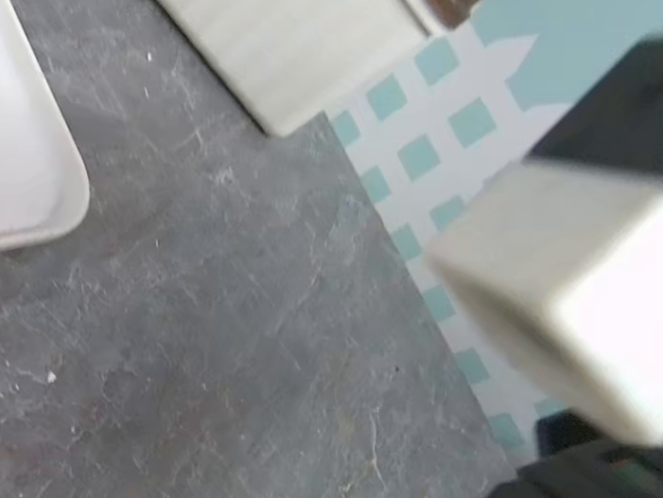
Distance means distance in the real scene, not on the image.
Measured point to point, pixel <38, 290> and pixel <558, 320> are 204 mm apart.
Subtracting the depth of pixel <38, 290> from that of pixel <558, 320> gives -143 mm.
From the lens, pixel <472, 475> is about 515 mm away.
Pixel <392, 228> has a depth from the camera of 655 mm.
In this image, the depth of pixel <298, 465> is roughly 338 mm.
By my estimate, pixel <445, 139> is 628 mm from the camera.
